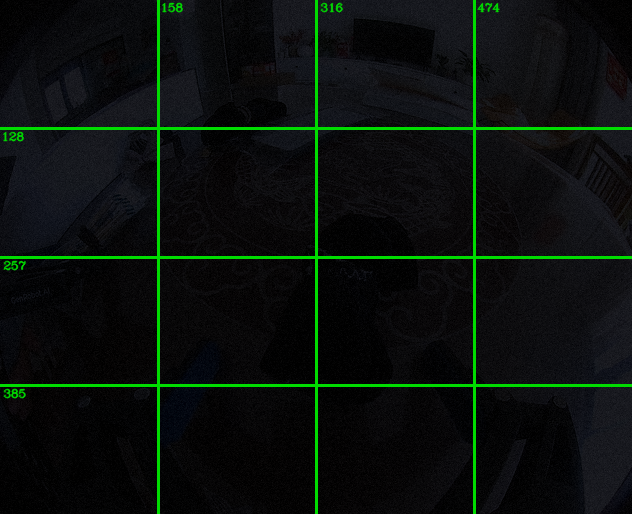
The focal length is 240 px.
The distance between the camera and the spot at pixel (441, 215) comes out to 0.174m.
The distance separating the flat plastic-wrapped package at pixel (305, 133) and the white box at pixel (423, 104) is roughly 0.234m.
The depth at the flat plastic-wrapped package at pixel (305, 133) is 0.233m.
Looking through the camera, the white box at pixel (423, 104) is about 0.305m away.
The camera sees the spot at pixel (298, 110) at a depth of 0.320m.
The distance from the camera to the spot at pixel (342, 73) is 2.079m.
